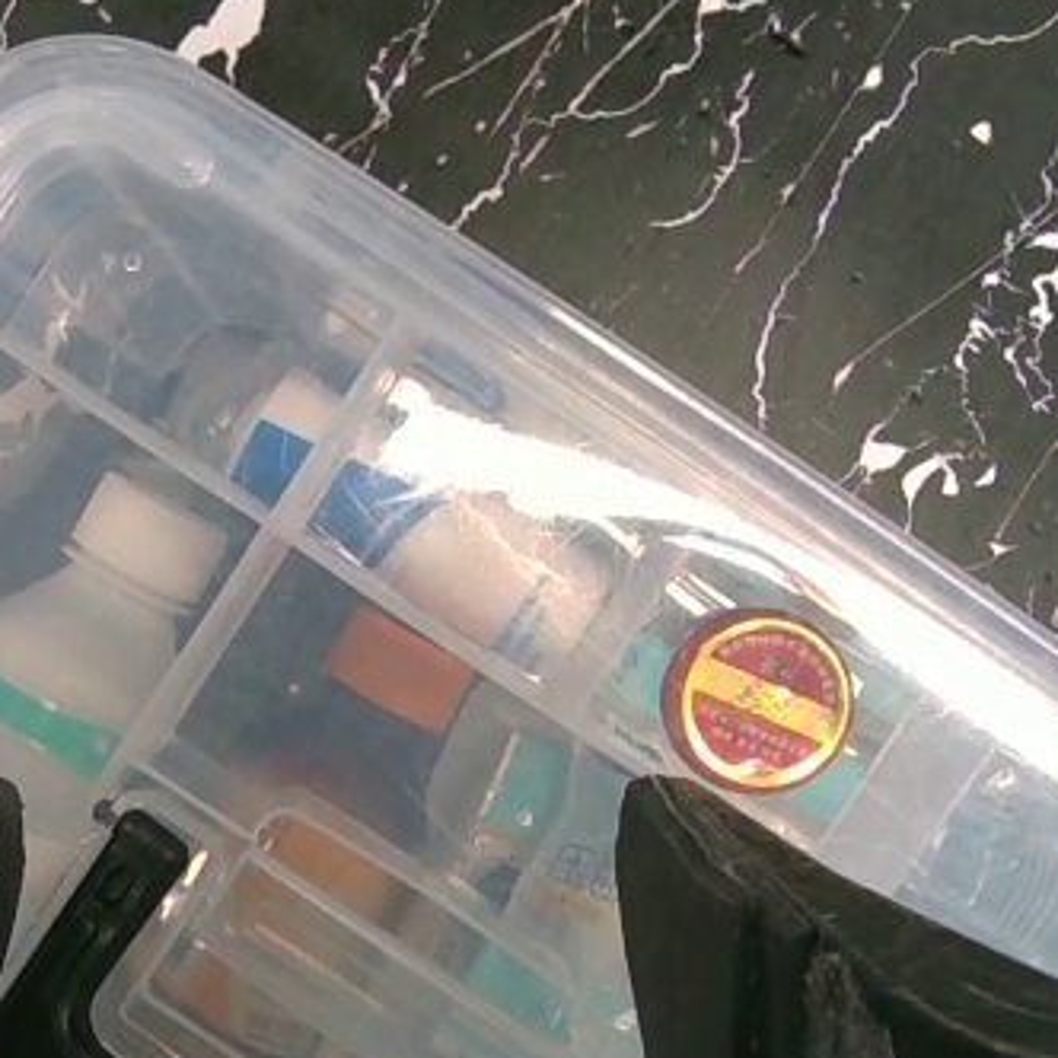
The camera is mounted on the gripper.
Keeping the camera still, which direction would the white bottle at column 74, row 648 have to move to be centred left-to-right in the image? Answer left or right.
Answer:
right
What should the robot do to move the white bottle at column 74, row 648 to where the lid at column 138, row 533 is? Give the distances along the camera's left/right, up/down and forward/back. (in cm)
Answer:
right: 0.8 centimeters / up: 1.4 centimeters / back: 0.2 centimeters
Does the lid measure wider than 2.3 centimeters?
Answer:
no
